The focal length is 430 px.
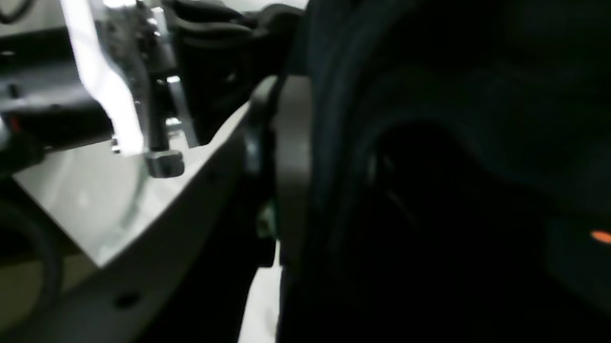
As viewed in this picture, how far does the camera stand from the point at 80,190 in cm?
36.7

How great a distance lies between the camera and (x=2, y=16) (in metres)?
0.431

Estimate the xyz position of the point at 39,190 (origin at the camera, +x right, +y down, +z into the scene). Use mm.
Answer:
(-238, 16, 399)

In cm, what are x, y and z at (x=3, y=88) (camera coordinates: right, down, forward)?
(-12.1, -3.4, 17.6)

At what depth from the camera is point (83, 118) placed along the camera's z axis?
18.4 cm

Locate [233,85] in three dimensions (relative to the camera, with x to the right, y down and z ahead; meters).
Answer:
(-0.031, -0.038, 0.191)

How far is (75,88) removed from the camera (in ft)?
0.584

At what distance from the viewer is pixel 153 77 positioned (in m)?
0.179

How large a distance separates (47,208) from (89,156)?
0.074m

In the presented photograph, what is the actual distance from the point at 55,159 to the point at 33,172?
0.036 meters

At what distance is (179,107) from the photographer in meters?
0.185

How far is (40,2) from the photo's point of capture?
1.298ft

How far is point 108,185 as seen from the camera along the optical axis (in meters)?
0.348

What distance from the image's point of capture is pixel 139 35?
0.173m

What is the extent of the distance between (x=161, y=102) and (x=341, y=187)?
117 millimetres

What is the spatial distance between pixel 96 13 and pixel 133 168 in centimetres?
18.7

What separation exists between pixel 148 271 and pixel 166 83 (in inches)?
5.20
